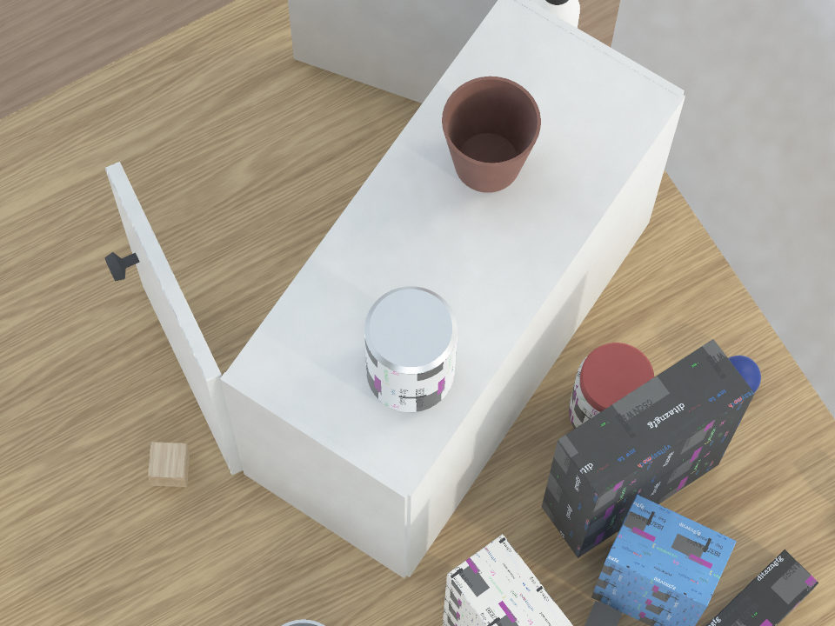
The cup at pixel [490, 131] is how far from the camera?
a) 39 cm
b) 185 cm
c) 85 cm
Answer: b) 185 cm
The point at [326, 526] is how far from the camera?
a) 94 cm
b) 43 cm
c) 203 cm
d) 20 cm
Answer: c) 203 cm
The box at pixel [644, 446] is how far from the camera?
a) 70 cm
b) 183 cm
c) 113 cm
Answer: b) 183 cm
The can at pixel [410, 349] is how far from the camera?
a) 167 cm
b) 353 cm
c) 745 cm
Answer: a) 167 cm
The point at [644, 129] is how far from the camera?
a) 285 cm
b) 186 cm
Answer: b) 186 cm
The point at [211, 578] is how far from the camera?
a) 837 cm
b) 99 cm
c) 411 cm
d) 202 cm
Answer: d) 202 cm
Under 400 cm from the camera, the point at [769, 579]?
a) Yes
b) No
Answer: a) Yes
